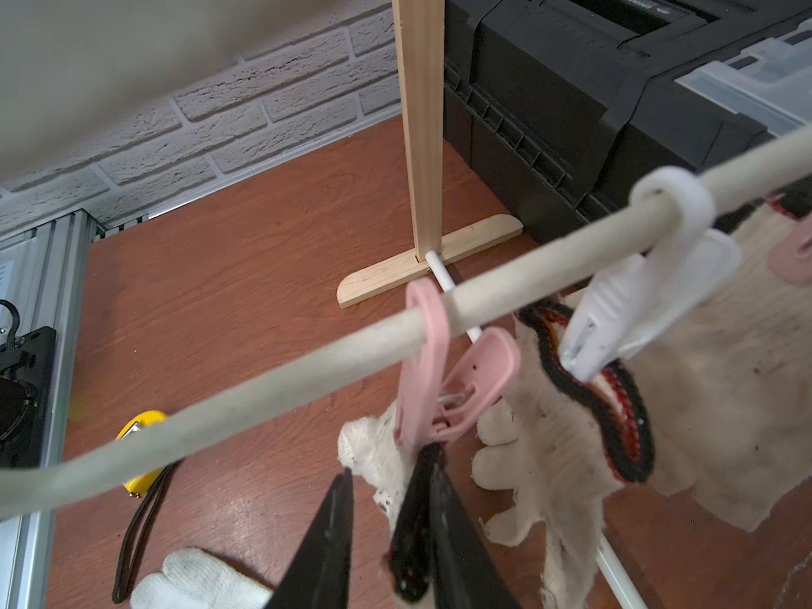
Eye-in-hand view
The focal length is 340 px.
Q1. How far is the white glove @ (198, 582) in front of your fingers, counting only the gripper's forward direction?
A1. About 3.1 inches along the axis.

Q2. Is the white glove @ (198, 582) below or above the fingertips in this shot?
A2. In the shot, the white glove @ (198, 582) is below the fingertips.

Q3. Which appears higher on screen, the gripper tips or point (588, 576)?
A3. In the camera image, the gripper tips appear higher than point (588, 576).

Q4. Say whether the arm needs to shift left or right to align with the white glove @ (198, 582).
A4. Should be left.

